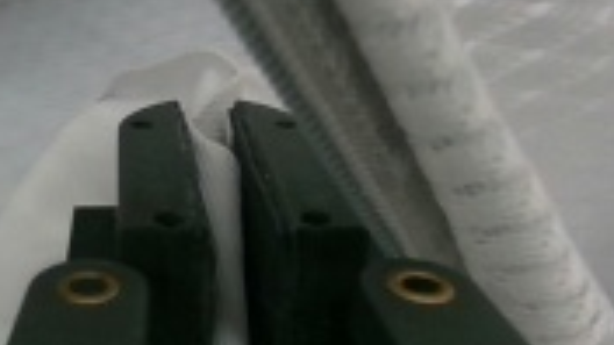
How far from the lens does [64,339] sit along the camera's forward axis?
6.1 centimetres

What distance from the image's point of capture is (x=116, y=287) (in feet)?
0.223

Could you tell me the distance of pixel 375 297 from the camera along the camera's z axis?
0.237 feet

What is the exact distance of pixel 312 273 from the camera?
77 mm

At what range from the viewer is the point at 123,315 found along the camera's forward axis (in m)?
0.065
